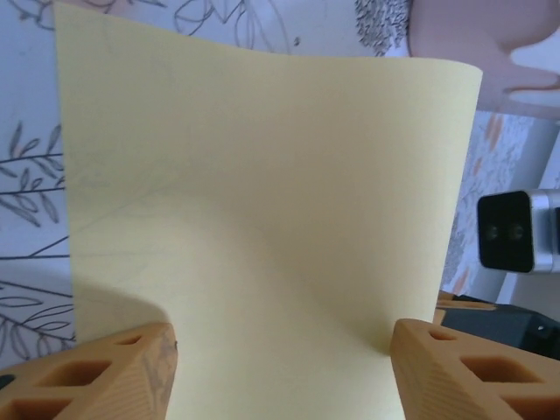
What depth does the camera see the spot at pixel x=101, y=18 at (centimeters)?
6
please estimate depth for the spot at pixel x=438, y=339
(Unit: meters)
0.08
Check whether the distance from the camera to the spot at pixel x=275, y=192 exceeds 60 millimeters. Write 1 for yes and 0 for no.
1
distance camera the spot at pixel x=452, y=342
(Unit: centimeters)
8
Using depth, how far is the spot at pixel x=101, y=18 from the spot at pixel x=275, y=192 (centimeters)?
6
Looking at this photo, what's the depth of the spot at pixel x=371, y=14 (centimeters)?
12
